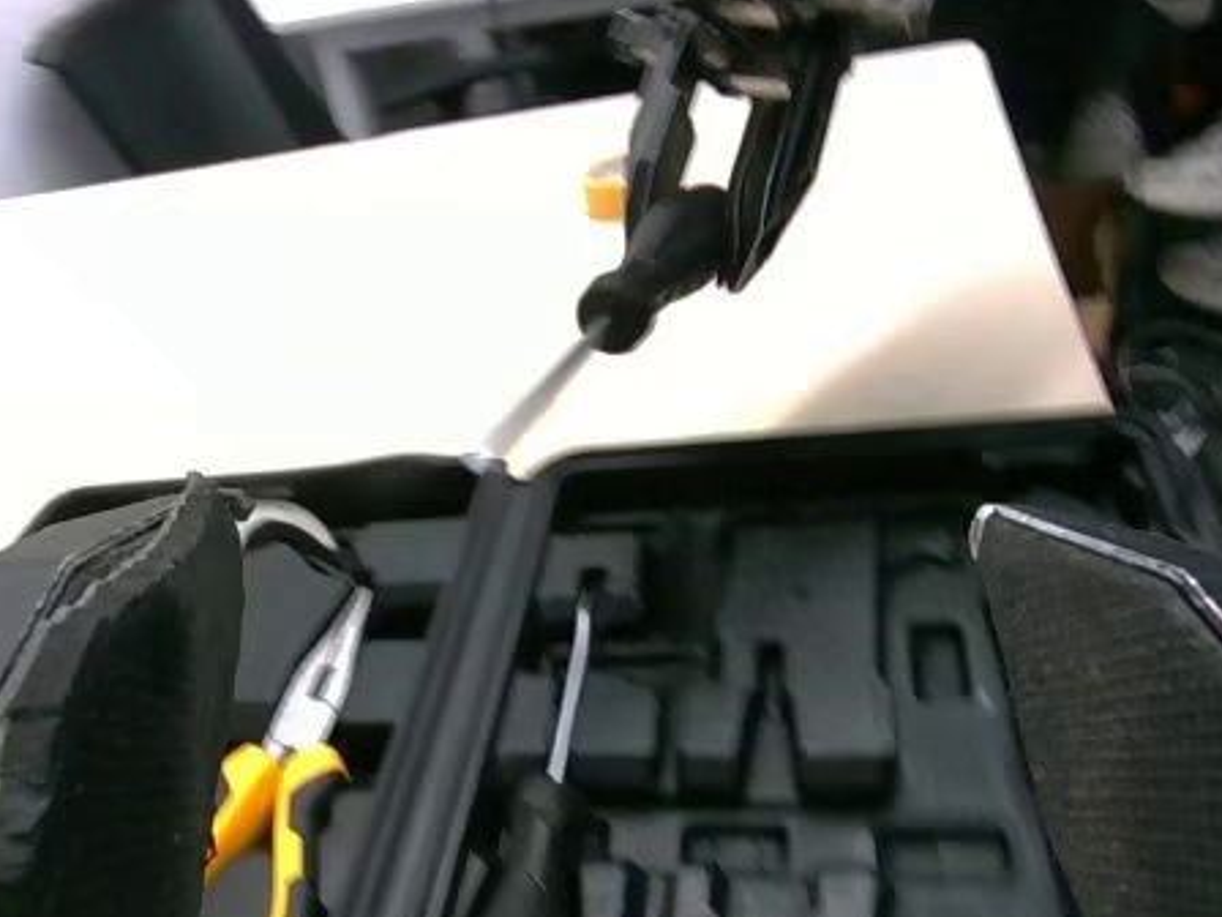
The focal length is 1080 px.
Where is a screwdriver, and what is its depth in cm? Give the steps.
Position in the image: (675, 252)
Endpoints: (582, 328), (724, 205)
Span in the image = √((724 - 582)² + (328 - 205)²) = 188 px
Actual span ≈ 5.5 cm
Depth = focal length · actual span / span in the image = 1080 · 5.5 / 188 = 31.6 cm
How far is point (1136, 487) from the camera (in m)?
0.289
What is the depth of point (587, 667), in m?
0.289
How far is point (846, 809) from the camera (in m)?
0.249
